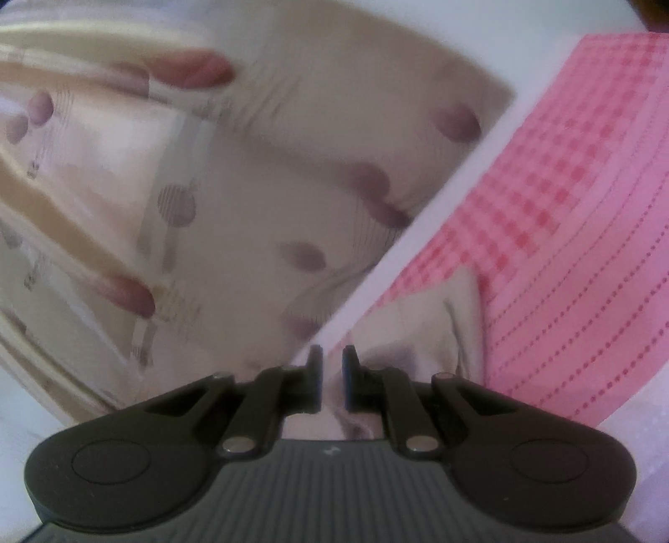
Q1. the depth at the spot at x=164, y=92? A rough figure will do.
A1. 30 centimeters

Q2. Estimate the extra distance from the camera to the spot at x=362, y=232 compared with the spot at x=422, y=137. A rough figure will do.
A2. 10 centimeters

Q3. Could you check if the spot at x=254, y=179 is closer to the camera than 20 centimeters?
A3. no

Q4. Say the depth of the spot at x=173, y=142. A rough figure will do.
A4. 40 centimeters

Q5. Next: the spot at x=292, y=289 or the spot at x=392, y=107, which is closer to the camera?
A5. the spot at x=392, y=107

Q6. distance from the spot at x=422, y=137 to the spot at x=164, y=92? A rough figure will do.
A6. 34 centimeters

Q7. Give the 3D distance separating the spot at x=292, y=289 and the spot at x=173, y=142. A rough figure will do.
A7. 32 centimeters

